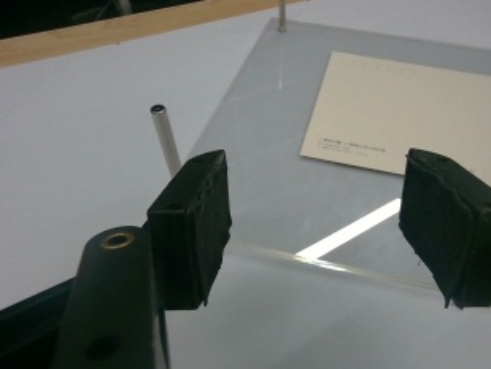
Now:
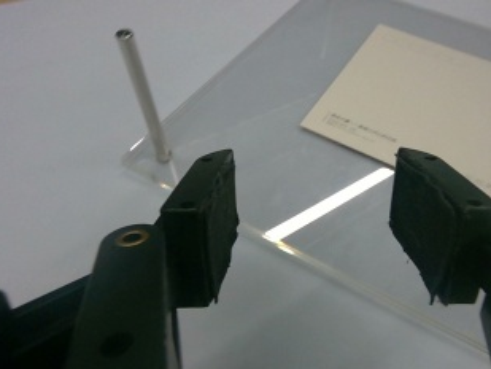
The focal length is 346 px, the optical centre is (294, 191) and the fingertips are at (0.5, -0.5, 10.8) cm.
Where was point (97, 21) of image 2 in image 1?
[105, 81]
